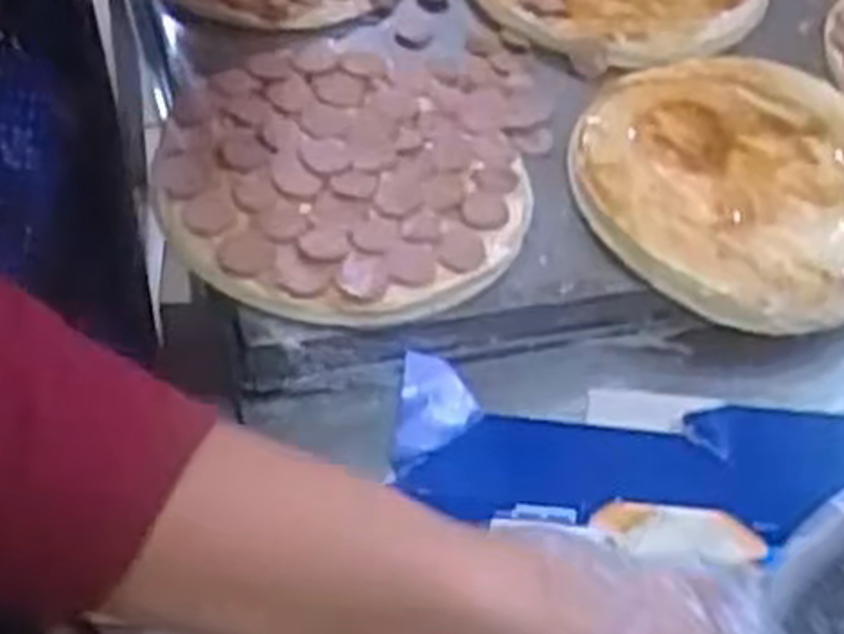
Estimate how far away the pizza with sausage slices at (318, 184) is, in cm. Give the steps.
Opposite edges: (151, 189), (532, 189)
Real size ≈ 20.5 cm
Apparent size = 532 − 151 = 381 px
Focal length ≈ 1310 px
Distance from the camera = focal length × real size / apparent size = 1310 × 20.5 / 381 = 70.5 cm
